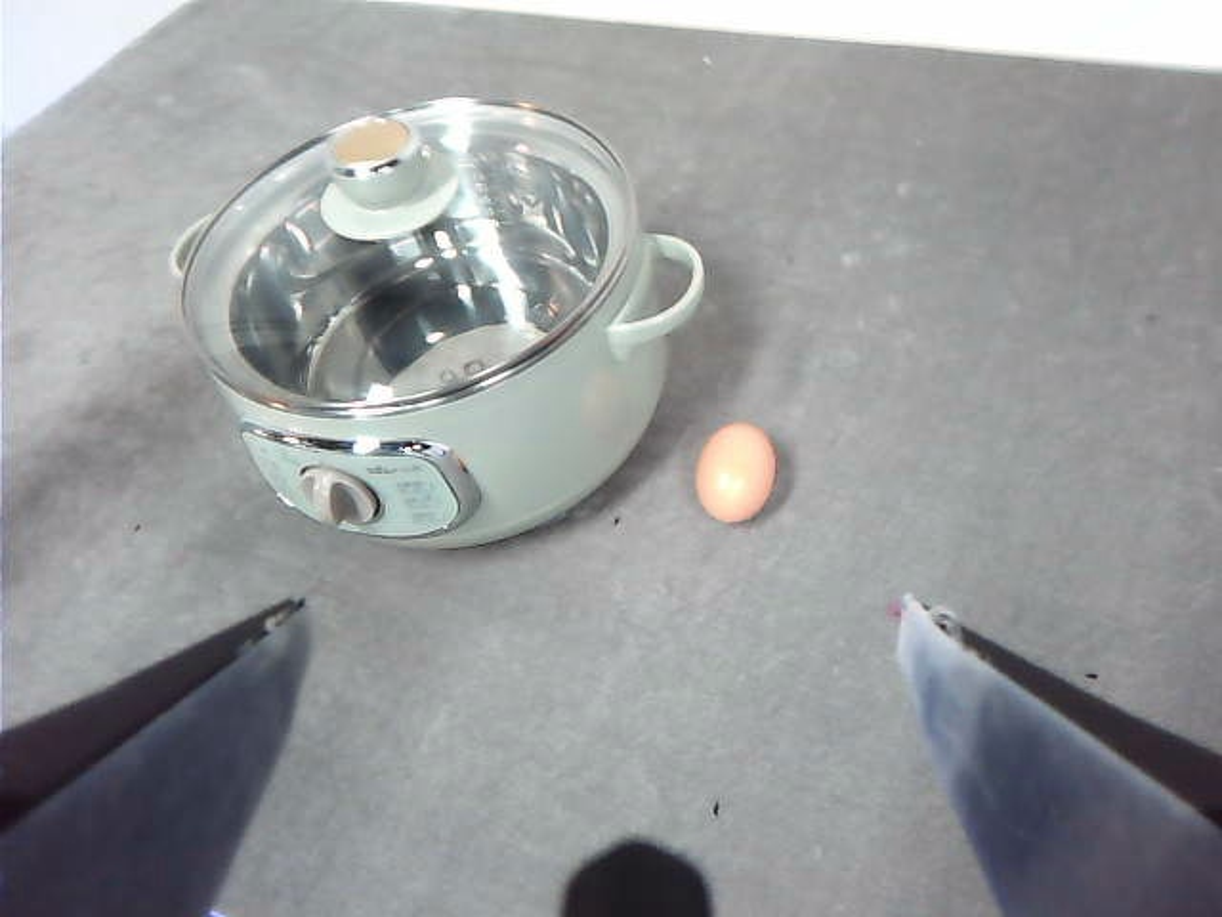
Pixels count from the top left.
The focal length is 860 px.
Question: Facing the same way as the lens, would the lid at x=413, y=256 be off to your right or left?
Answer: left

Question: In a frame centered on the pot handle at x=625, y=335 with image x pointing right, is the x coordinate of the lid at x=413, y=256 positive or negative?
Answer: negative

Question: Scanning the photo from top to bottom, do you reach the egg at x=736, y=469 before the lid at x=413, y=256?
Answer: no

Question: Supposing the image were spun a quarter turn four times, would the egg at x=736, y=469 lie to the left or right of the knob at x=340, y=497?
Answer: right

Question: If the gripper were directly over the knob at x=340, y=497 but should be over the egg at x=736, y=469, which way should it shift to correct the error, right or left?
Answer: right

